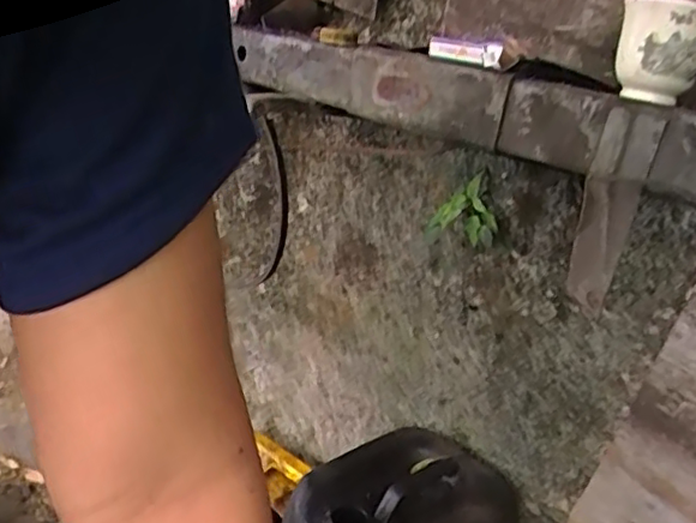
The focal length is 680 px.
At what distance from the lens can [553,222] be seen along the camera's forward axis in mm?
758

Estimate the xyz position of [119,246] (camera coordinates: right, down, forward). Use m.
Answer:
(-0.082, -0.005, 0.245)

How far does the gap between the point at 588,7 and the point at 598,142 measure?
174 millimetres

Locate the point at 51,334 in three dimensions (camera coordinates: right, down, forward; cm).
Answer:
(-11.2, 2.7, 25.6)

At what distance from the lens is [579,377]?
818mm

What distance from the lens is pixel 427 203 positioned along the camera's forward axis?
2.941ft

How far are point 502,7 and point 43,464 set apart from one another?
2.097 feet

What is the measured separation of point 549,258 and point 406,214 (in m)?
0.224

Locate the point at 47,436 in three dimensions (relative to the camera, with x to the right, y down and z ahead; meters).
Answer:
(-0.119, 0.069, 0.269)

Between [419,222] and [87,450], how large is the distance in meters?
0.691

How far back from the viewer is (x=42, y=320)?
0.844 feet

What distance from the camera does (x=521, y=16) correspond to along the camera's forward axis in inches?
28.00

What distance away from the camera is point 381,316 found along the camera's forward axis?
1.014m

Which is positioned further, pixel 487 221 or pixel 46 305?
pixel 487 221

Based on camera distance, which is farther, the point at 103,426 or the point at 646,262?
the point at 646,262

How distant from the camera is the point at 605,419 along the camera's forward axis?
0.800 meters

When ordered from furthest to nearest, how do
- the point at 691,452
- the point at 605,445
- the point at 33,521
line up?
the point at 33,521 > the point at 605,445 > the point at 691,452

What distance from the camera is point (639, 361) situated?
743 millimetres

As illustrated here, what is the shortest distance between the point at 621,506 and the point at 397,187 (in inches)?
19.08

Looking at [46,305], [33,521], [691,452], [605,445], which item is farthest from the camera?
[33,521]

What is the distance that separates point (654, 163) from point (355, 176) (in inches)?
19.10

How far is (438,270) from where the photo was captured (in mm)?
911

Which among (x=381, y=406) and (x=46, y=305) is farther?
(x=381, y=406)
